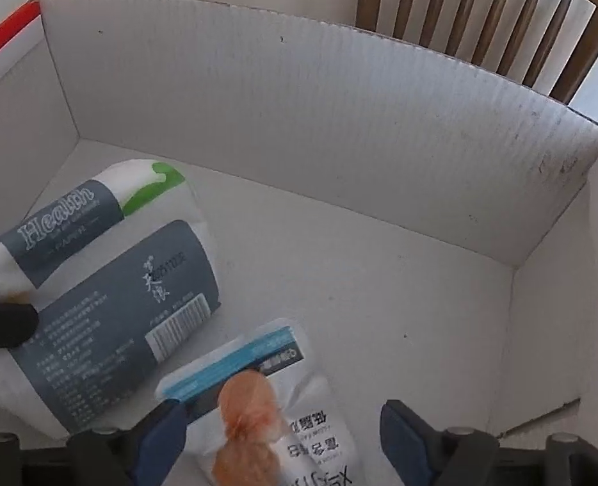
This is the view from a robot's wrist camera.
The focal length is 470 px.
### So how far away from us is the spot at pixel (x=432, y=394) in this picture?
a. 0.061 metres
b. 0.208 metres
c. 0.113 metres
b

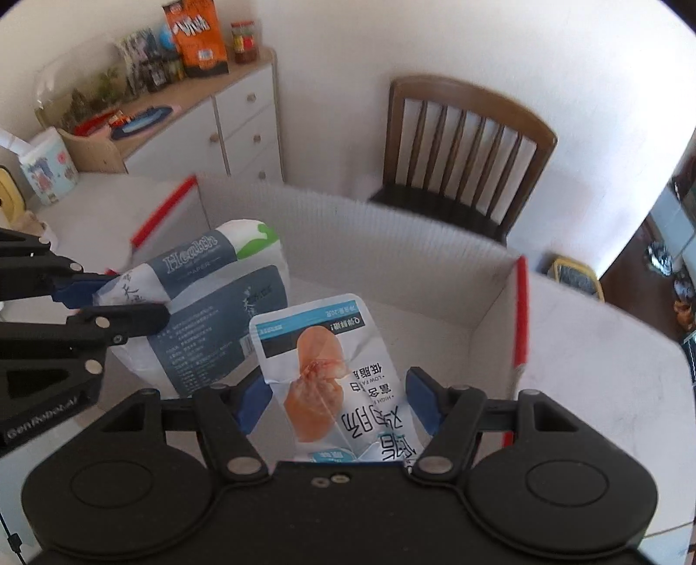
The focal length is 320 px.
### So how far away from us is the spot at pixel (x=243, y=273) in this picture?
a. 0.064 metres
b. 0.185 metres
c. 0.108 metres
b

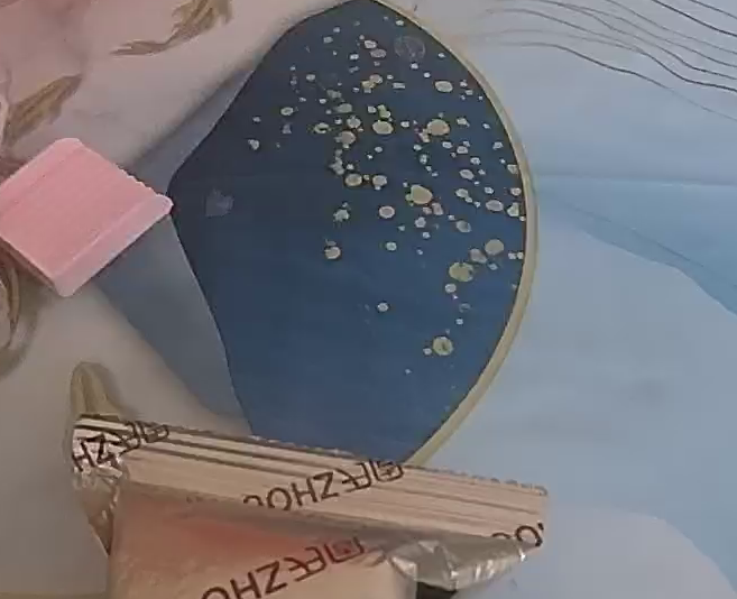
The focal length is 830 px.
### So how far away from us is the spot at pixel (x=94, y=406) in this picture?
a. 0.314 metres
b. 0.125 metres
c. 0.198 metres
c

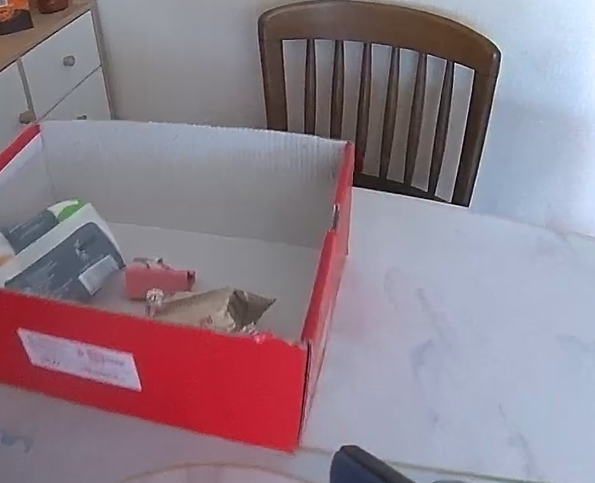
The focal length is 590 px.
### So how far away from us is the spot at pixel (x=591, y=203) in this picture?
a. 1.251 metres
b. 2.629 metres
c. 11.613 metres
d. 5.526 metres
a

